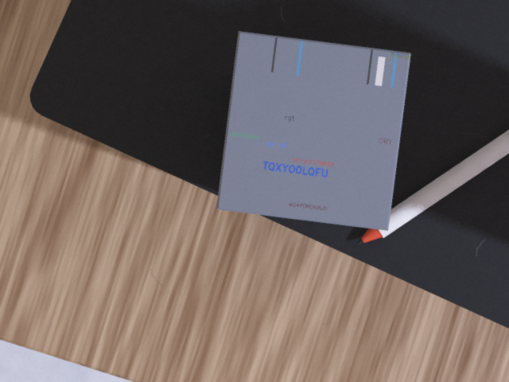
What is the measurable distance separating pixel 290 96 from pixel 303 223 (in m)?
0.210

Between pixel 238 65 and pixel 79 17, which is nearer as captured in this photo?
pixel 238 65

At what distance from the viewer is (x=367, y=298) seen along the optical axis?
25.45 inches

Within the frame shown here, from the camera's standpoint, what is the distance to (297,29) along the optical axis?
0.641 meters

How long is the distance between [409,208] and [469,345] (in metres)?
0.090

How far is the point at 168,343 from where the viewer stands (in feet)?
2.121

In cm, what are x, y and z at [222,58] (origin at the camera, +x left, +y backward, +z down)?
(1.9, -64.1, -7.7)

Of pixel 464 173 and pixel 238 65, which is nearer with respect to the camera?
pixel 238 65

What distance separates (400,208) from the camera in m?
0.634

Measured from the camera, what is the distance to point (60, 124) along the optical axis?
0.642m

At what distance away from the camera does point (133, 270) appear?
0.645 meters

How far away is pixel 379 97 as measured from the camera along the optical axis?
17.46 inches

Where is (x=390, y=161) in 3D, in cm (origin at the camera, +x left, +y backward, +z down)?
(-5.5, -44.4, -1.2)

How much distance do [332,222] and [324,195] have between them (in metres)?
0.011

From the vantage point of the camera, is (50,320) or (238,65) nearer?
(238,65)

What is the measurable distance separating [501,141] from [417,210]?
0.204 ft

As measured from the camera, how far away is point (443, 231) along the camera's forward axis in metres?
0.645

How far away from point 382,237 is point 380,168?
0.201 m

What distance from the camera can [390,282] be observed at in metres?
0.646

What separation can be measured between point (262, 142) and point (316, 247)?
21.1 centimetres

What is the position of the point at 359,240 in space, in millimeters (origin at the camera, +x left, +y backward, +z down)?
(-61, -638, 29)
